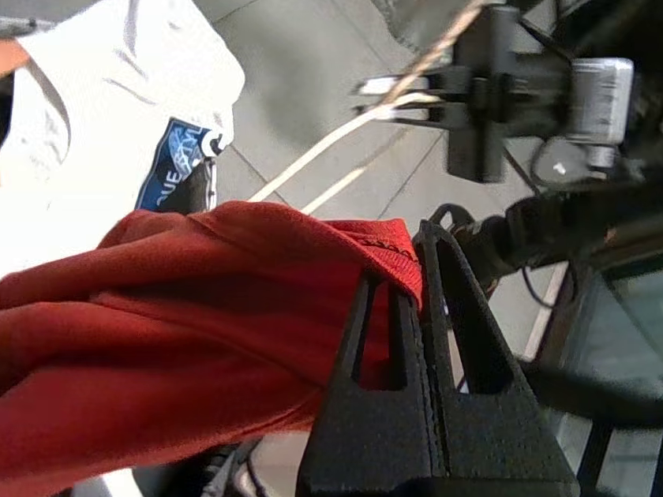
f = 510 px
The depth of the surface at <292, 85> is 129 centimeters.
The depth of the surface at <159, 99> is 65 centimeters.
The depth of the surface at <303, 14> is 138 centimeters.
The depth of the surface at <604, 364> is 156 centimeters.
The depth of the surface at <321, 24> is 141 centimeters.
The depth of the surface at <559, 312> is 165 centimeters.
